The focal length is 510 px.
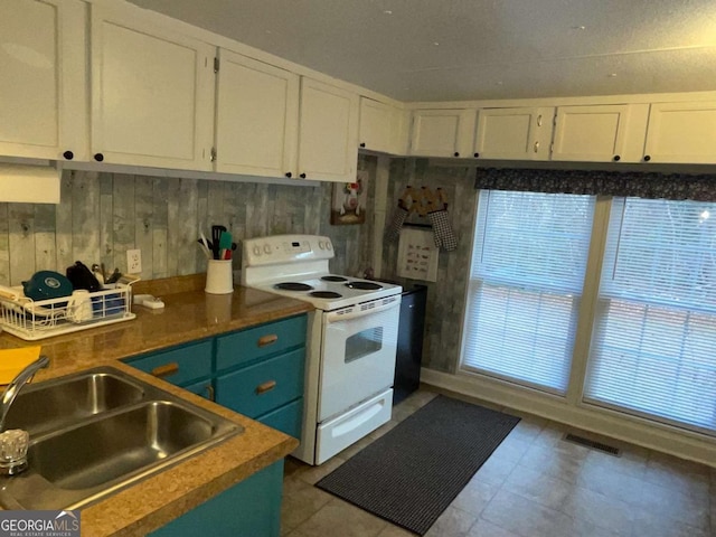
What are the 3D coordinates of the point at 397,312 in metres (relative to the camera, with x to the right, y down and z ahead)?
(0.27, 0.29, 3.40)

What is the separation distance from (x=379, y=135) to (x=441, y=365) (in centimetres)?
192

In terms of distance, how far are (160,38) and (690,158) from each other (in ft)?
9.18

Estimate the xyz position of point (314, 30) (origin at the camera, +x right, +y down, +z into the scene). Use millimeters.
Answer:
(-185, -1021, 2189)

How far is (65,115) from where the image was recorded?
1.87m

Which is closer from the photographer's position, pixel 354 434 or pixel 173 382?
pixel 173 382

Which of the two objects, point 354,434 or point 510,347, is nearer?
point 354,434

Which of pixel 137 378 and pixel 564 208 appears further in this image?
pixel 564 208

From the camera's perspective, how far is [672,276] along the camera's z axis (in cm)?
330

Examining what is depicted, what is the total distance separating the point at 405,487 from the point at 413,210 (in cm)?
219

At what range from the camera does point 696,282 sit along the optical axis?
3230 mm

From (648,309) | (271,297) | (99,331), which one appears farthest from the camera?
(648,309)

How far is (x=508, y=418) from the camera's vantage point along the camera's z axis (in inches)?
144

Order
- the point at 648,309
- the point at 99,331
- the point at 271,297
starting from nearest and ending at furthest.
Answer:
the point at 99,331
the point at 271,297
the point at 648,309

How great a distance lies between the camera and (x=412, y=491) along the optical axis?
2686 mm

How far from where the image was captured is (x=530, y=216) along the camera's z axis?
3.74 metres

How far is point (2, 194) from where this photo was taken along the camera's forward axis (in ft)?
5.90

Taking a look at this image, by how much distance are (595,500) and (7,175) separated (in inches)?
122

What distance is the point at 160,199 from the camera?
8.61ft

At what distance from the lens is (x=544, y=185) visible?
3561mm

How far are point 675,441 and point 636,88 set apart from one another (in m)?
2.23

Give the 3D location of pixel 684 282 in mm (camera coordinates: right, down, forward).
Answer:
(2090, 90, 3268)

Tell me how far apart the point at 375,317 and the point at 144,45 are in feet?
6.13
